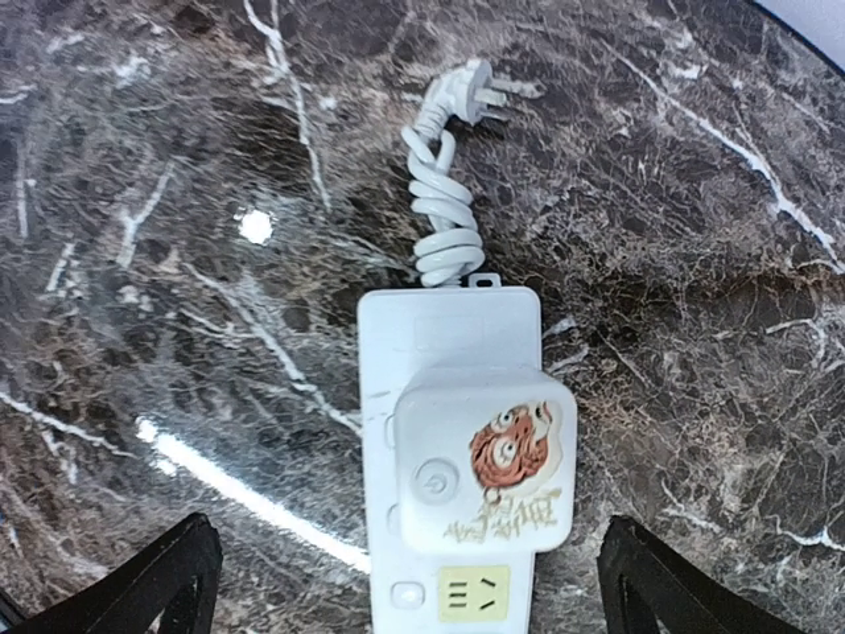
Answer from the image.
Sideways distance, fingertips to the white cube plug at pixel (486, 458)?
0.9in to the right
